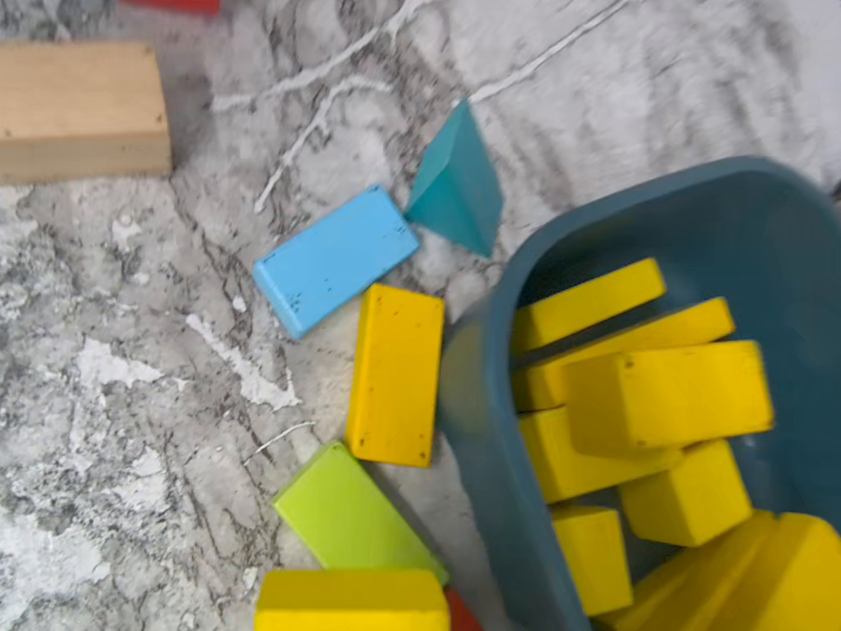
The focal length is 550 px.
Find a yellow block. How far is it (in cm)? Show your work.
Location: (401, 317)
Endpoints: (387, 462), (403, 290)
Size in the image = sqrt((403 - 387)**2 + (462 - 290)**2) = 173 px
Physical size ~ 5.9 cm
Distance = focal length * physical size / size in the image = 550 * 5.9 / 173 = 18.8 cm
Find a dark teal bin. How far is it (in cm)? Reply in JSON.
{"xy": [747, 237], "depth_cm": 22.2}
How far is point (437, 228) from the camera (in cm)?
22.8
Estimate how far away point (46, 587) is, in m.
0.17
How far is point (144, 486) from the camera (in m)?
0.19
